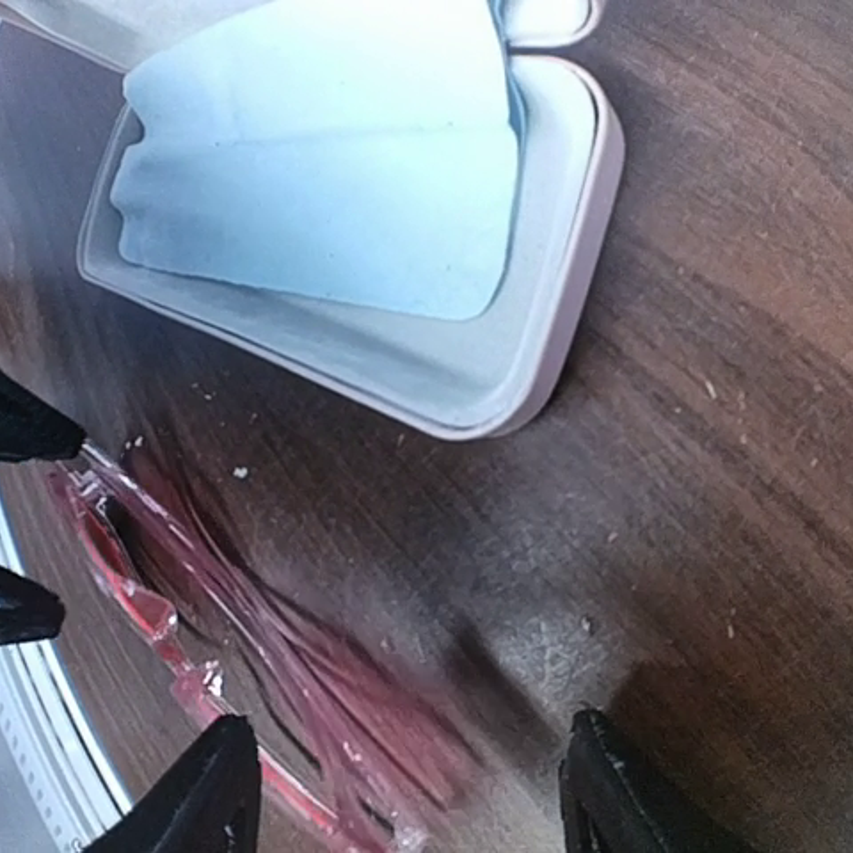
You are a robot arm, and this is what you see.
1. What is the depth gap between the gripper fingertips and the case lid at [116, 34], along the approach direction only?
11.2 cm.
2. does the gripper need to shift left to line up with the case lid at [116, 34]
Yes.
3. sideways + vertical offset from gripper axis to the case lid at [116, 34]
8.7 cm to the left and 13.7 cm up.
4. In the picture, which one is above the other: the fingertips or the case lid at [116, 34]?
The case lid at [116, 34].
